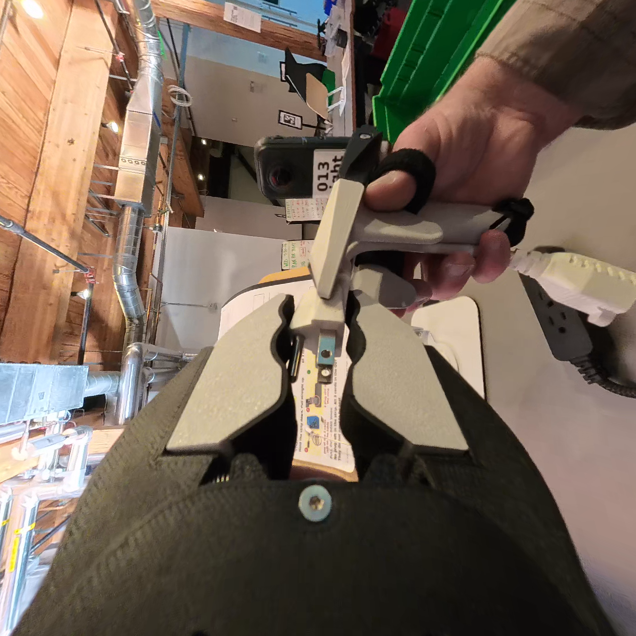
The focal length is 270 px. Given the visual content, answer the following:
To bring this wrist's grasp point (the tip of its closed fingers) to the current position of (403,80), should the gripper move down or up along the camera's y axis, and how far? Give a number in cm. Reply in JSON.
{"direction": "up", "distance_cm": 43.3}

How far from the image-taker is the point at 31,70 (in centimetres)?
242.1

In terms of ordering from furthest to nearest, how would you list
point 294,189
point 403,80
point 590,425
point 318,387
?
point 403,80
point 318,387
point 590,425
point 294,189

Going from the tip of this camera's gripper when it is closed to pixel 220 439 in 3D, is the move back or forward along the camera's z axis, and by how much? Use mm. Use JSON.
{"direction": "back", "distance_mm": 79}

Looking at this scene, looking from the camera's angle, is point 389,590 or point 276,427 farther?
point 276,427

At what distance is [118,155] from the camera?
3871 mm

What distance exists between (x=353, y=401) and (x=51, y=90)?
436.0 centimetres

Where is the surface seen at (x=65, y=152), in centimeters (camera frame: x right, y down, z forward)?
(-245.8, -161.2, 260.0)

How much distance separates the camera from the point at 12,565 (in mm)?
1797

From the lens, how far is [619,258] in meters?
0.24

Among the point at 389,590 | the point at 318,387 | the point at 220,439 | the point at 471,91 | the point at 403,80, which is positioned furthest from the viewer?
the point at 403,80

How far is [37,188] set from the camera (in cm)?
248.8

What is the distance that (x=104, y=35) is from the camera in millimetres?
2901

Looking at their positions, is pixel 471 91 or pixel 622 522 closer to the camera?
pixel 471 91

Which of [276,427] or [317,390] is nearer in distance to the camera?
[276,427]

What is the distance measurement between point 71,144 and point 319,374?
3899 millimetres

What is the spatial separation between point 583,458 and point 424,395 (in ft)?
1.03

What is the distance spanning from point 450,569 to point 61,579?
0.06 m

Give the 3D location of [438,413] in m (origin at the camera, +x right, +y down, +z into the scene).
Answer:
(0.031, 0.025, 0.069)

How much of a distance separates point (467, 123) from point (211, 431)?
197mm

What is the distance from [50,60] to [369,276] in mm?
4413

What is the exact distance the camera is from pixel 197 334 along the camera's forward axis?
437.5 cm

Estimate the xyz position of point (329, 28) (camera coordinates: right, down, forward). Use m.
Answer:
(0.118, -2.905, 2.676)

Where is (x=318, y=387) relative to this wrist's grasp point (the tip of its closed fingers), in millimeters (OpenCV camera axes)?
(1, 117, 264)

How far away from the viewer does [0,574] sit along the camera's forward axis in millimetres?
1897

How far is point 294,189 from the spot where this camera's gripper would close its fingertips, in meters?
0.13

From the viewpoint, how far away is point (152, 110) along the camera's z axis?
3102mm
